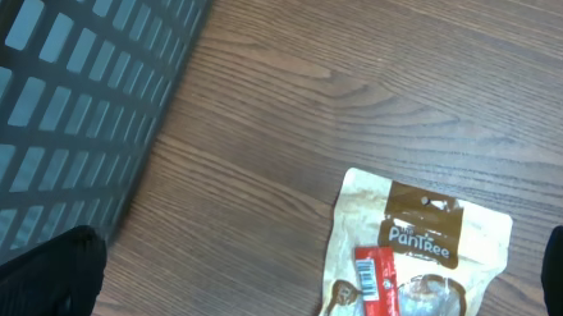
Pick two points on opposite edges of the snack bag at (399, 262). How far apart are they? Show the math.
Real span: about 14.7 cm
Endpoints: (327, 249), (491, 279)
Span in pixels = sqrt((491 - 327)^2 + (279 - 249)^2) = 167 px
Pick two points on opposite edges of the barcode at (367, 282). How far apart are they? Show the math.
Real span: about 3.2 cm
Endpoints: (364, 260), (370, 299)
Span in pixels = sqrt((370 - 364)^2 + (299 - 260)^2) = 39 px
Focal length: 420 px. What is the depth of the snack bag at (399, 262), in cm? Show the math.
Depth = focal length * real span / span in pixels = 420 * 14.7 / 167 = 37.0 cm
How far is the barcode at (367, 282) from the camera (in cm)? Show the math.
Depth = focal length * real span / span in pixels = 420 * 3.2 / 39 = 34.5 cm
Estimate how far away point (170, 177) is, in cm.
41.2
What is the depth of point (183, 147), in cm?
41.6
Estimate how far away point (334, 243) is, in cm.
38.4
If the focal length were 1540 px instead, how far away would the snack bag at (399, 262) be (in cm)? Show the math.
Depth = focal length * real span / span in pixels = 1540 * 14.7 / 167 = 135.6 cm
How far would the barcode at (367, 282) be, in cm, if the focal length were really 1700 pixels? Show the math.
Depth = focal length * real span / span in pixels = 1700 * 3.2 / 39 = 139.5 cm
